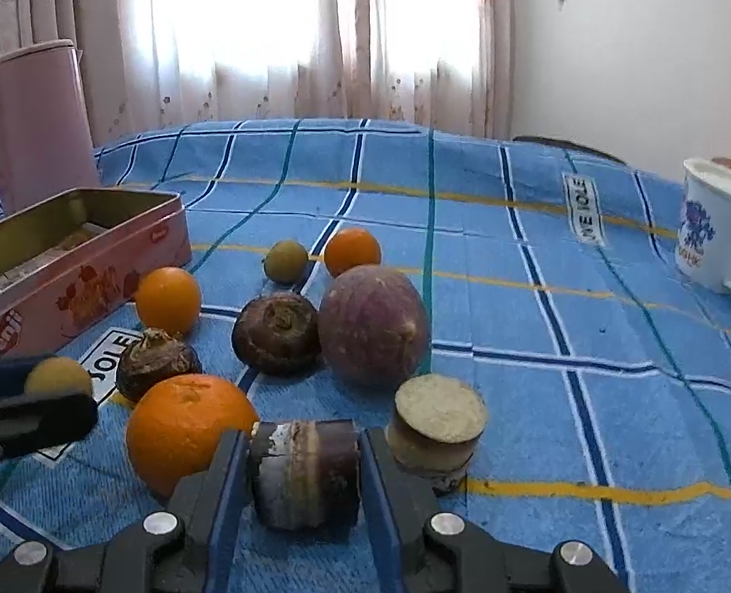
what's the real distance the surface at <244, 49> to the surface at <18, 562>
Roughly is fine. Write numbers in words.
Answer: One hundred forty-two centimetres.
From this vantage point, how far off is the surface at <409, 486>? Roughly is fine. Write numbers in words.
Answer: Nine centimetres.
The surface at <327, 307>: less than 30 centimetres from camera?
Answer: Yes.
